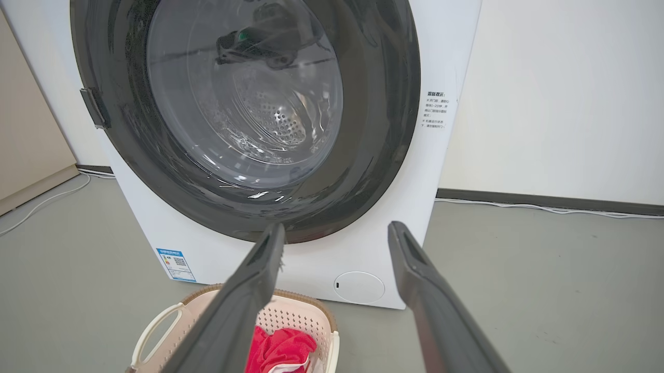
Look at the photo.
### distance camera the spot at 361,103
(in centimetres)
35.8 cm, roughly.

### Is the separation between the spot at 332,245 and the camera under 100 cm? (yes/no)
Yes

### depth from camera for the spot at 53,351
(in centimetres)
Its depth is about 55.5 cm.

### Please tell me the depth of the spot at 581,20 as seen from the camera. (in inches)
Maybe 25.8 in.

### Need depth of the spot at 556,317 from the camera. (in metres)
0.635 m.

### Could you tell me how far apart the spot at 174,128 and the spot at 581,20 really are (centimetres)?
Somewhere around 107.9 cm.

